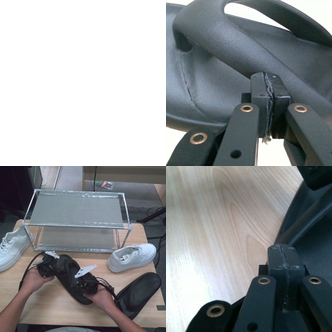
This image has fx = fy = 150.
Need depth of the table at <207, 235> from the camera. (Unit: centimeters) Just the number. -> 19.9
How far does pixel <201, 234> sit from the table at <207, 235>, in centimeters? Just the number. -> 1.1
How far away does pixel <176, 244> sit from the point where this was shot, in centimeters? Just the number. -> 21.0
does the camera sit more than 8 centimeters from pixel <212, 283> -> yes
